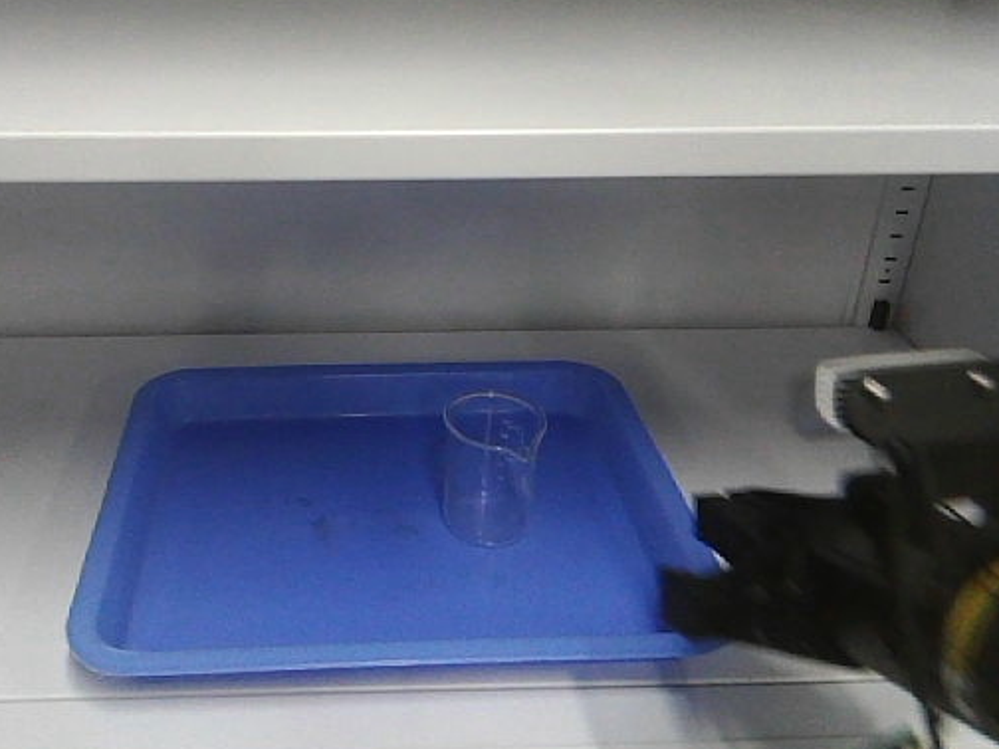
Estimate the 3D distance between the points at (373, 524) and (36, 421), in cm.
26.1
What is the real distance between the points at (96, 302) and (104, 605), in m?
0.350
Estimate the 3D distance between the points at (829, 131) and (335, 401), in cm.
39.0
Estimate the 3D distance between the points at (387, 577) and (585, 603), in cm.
10.9
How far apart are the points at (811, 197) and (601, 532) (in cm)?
36.2
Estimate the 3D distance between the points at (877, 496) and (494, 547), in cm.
25.7
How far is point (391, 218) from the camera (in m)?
0.772
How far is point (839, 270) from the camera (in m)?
0.799
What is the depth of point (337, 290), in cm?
79.8
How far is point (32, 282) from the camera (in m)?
0.782
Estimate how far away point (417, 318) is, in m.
0.809
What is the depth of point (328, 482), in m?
0.620
